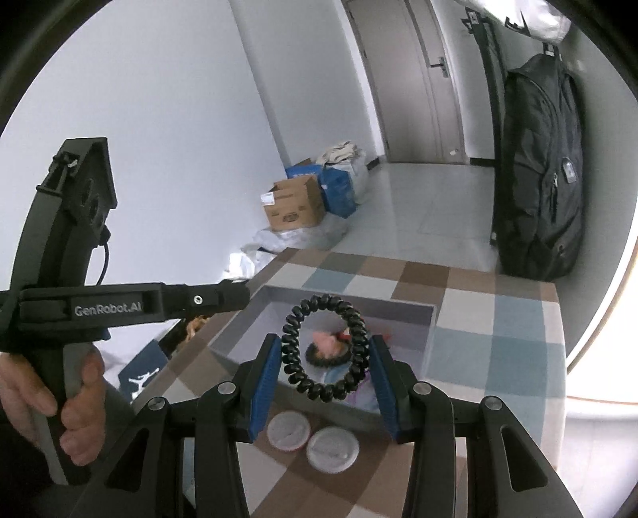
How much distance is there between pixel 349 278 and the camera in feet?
1.122

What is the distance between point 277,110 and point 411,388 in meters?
1.574

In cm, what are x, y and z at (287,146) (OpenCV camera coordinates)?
(-23.5, -80.6, 135.5)

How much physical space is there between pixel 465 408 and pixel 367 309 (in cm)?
15.3

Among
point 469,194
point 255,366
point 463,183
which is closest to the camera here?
point 255,366

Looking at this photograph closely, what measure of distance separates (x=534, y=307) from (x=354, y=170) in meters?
1.428

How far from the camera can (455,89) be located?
147.0 centimetres

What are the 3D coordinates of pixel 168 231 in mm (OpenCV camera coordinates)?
(-669, -194, 884)

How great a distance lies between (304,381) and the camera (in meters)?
0.115

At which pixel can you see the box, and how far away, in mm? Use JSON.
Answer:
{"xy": [399, 305], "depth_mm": 198}

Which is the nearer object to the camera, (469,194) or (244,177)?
(244,177)

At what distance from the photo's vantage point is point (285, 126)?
4.266 feet

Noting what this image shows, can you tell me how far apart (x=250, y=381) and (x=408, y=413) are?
0.056 m

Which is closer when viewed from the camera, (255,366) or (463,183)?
(255,366)

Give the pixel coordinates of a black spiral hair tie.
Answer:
(325, 347)

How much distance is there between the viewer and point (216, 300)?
0.455ft

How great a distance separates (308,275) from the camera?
1.214 ft

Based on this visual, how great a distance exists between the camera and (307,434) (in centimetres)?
17.7

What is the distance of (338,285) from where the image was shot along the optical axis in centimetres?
33.5
